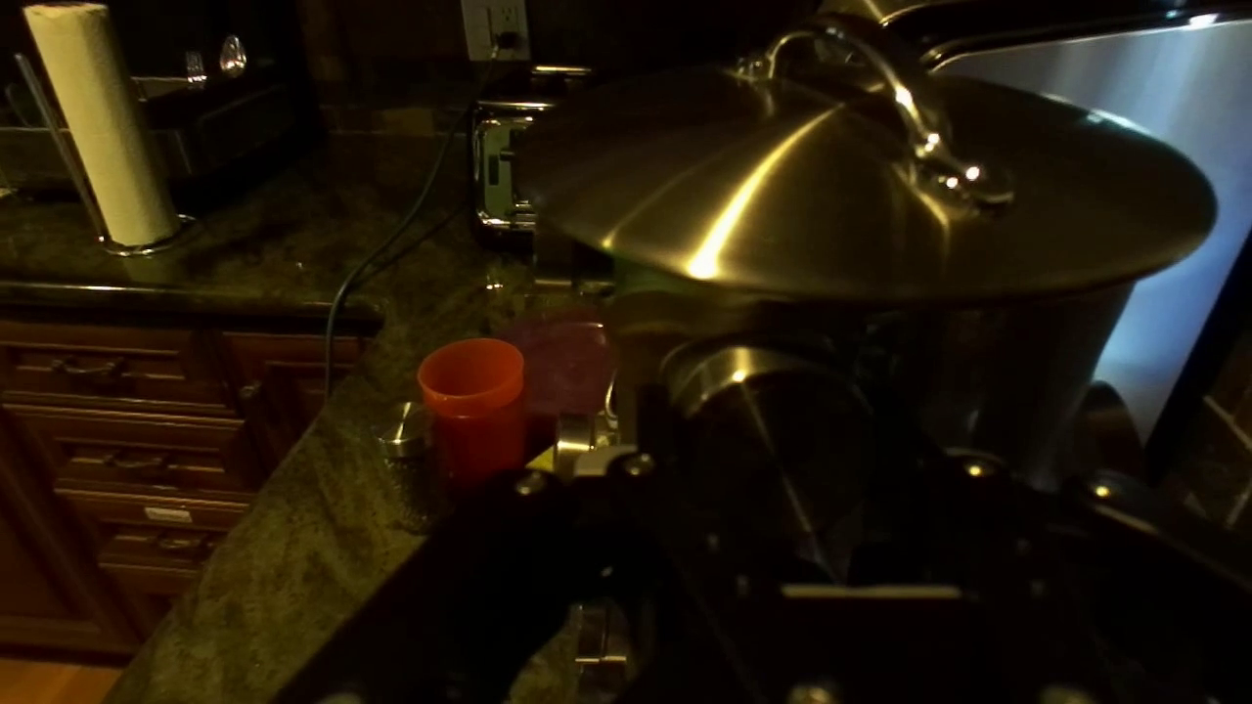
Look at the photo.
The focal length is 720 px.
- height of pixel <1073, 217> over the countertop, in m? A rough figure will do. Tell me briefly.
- It's 0.34 metres up.
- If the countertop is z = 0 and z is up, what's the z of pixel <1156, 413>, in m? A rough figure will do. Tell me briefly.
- It's 0.14 metres up.
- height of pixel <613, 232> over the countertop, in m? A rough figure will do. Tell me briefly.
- Its height is 0.33 metres.
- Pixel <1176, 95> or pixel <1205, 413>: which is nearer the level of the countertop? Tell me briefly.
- It's pixel <1205, 413>.
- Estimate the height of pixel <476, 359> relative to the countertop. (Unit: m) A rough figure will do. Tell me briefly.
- It's 0.10 metres up.
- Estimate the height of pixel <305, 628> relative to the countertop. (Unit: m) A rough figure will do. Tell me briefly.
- It's 0.00 metres up.
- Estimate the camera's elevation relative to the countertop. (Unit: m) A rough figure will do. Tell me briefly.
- The camera is at 0.40 metres.
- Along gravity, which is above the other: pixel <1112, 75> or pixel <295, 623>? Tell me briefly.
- It's pixel <1112, 75>.
